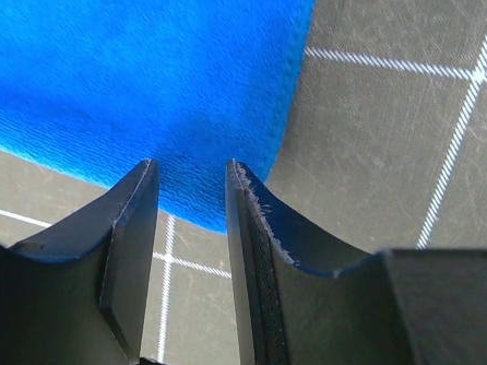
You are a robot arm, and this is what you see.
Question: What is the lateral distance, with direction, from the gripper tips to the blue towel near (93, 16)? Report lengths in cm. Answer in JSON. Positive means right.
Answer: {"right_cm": -3.8}

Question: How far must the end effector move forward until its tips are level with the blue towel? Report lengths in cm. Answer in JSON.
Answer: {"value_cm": 5.5}

